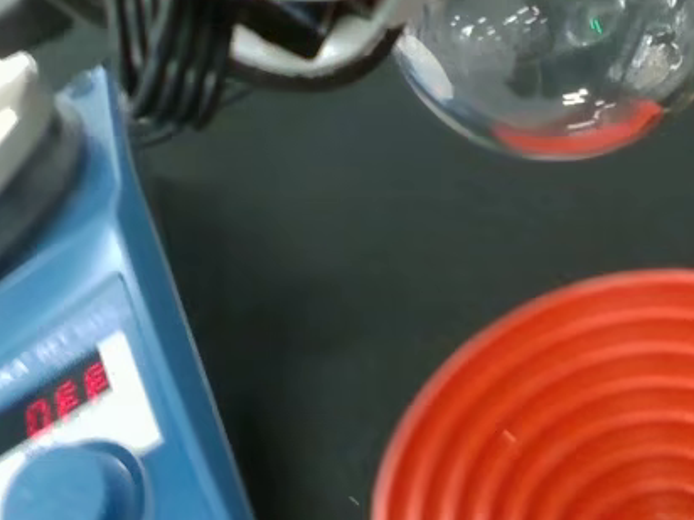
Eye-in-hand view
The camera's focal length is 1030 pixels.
### What's the depth of the spot at pixel column 469, row 456 in this frame in millimeters?
Approximately 211 mm.

### Checking: how far is the spot at pixel column 491, row 460 from my camera right now in millimeters?
Approximately 212 mm.

### how far is the spot at pixel column 0, row 266 from the spot at pixel column 48, row 167 in real life
[millimeters]
40 mm

### In the actual world, the spot at pixel column 469, row 456 is how far from the spot at pixel column 590, row 313 in millimeters?
It comes to 40 mm.

### distance the spot at pixel column 228, row 366 and the spot at pixel column 261, row 308
[millimeters]
Straight line: 26 mm.

